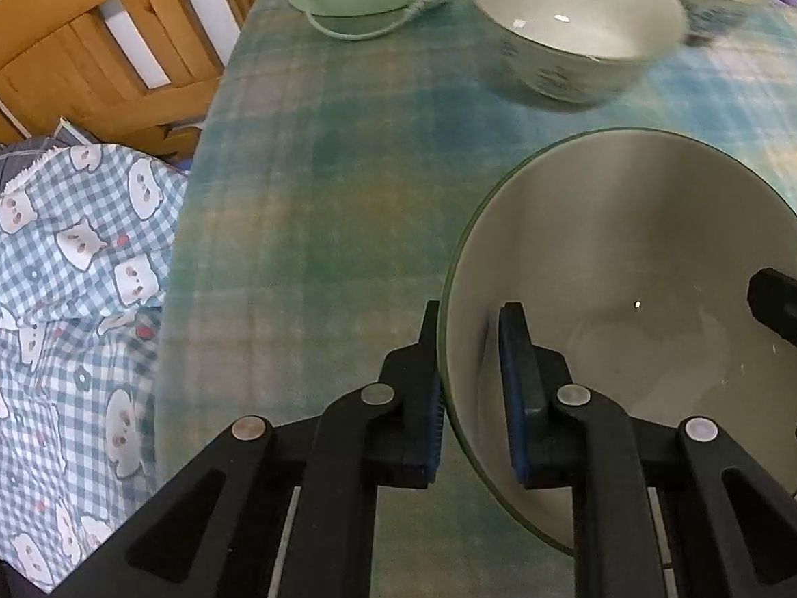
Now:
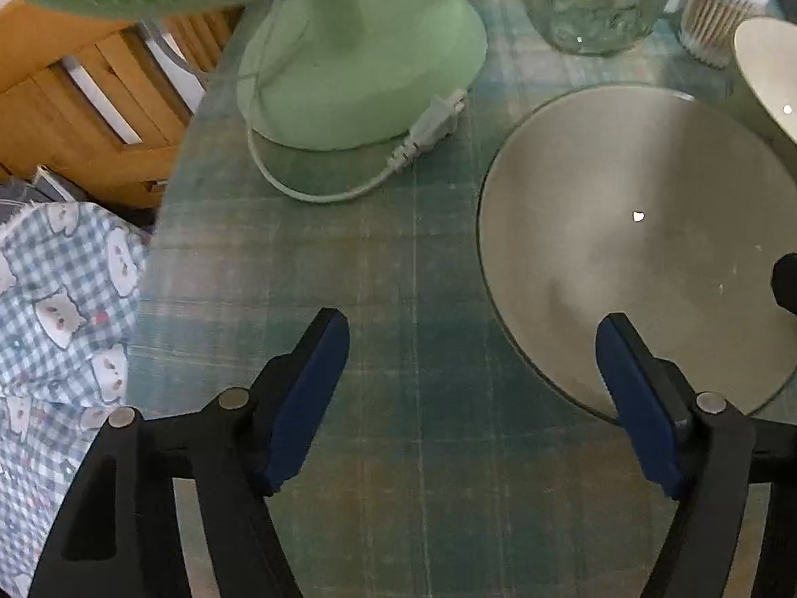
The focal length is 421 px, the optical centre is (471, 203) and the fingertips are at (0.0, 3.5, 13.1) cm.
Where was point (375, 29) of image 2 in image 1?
out of view
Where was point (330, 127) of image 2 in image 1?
[362, 0]
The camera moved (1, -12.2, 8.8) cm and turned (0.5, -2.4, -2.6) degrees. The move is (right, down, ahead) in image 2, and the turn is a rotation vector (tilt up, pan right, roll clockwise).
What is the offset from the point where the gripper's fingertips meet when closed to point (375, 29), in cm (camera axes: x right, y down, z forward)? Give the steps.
Match in image 1: out of view, so can't triangulate
Depth by eye ~ 24.3 cm
Right of the camera ~ -6.0 cm
Down from the camera ~ -10.9 cm
Offset = (right, down, depth) - fingertips = (-6.0, -10.9, 24.3) - (0.0, 3.5, 13.1) = (-6.0, -14.4, 11.2) cm
Would closing now pinch that exact spot? no
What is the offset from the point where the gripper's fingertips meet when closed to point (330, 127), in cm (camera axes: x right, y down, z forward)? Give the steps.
Match in image 1: (362, 0)
Lens distortion: too large to triangulate
Depth by eye ~ 22.0 cm
Right of the camera ~ -7.8 cm
Down from the camera ~ -4.2 cm
Offset = (right, down, depth) - fingertips = (-7.8, -4.2, 22.0) - (0.0, 3.5, 13.1) = (-7.8, -7.7, 8.9) cm
Would closing now pinch that exact spot? no
